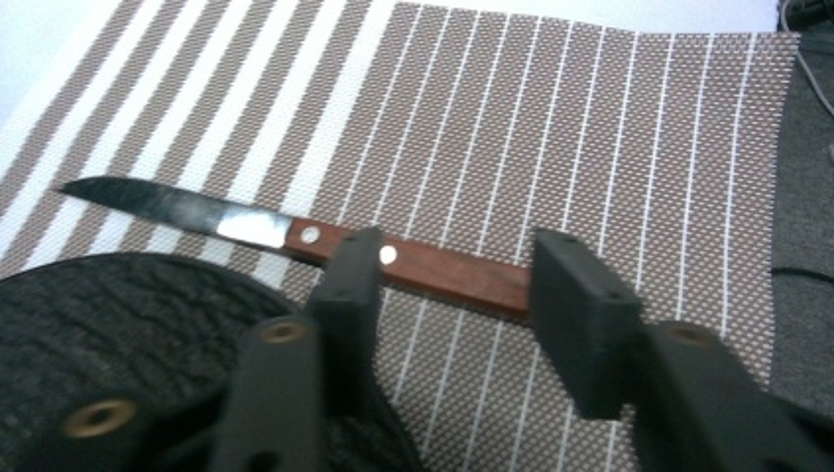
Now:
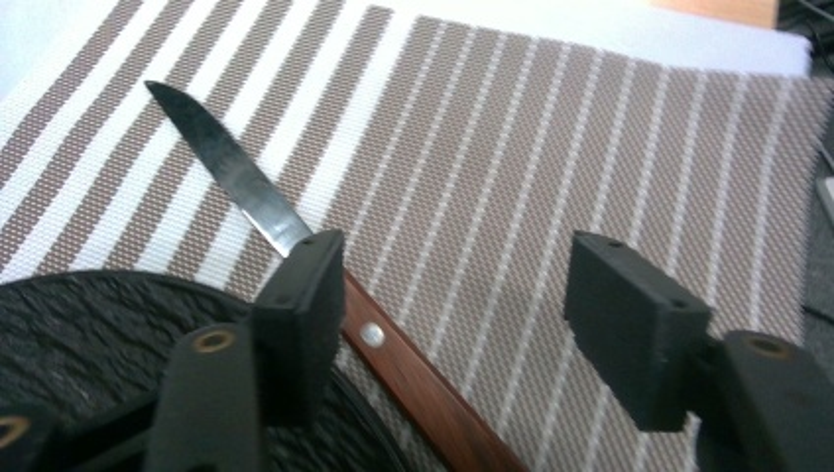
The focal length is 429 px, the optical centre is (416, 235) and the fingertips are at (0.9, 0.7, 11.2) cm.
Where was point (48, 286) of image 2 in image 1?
[66, 270]
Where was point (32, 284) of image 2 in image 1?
[51, 269]
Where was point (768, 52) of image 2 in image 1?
[740, 12]
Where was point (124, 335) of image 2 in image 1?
[136, 311]
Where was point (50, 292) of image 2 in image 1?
[68, 275]
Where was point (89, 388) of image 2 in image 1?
[107, 361]
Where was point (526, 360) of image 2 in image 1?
[499, 354]
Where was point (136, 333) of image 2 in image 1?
[146, 309]
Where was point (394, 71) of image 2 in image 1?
[372, 62]
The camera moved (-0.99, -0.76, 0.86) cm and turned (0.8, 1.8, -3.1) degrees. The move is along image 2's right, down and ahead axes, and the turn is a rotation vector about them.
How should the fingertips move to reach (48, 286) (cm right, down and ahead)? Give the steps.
Match in image 1: (66, 270)
Lens distortion: small
With the camera's turn undone = (66, 270) rotated by (-0.8, -1.8, 3.1) degrees = (41, 257)
Shift in y = 257 - 286 = -29 px
Pixels from centre = 257 - 235 = 22 px
Depth = (focal length × move down - pixels from centre × move ahead) / shift = (429 × (-0.76) - 22 × 0.86) / (-29) = (-326.04 - 18.92) / (-29) = -344.96 / (-29) = 11.9 cm
Right of the camera = (x - centre x) × depth / focal length = (48 - 416) × 11.9 / 429 = -10.2 cm
Down from the camera = (y - centre y) × depth / focal length = (286 - 235) × 11.9 / 429 = 1.4 cm
Offset = (right, down, depth) - fingertips = (-10.2, 1.4, 11.9) - (0.9, 0.7, 11.2) = (-11.1, 0.7, 0.7) cm
Between the fingers? no
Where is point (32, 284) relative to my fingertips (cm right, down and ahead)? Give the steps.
Match in image 1: (51, 269)
Lens distortion: small
With the camera's turn undone = (51, 269) rotated by (-0.8, -1.8, 3.1) degrees = (25, 255)
Shift in y = 255 - 284 = -29 px
Pixels from centre = 255 - 235 = 20 px
Depth = (focal length × move down - pixels from centre × move ahead) / shift = (429 × (-0.76) - 20 × 0.86) / (-29) = (-326.04 - 17.2) / (-29) = -343.24 / (-29) = 11.8 cm
Right of the camera = (x - centre x) × depth / focal length = (32 - 416) × 11.8 / 429 = -10.6 cm
Down from the camera = (y - centre y) × depth / focal length = (284 - 235) × 11.8 / 429 = 1.3 cm
Offset = (right, down, depth) - fingertips = (-10.6, 1.3, 11.8) - (0.9, 0.7, 11.2) = (-11.5, 0.6, 0.6) cm
Between the fingers? no
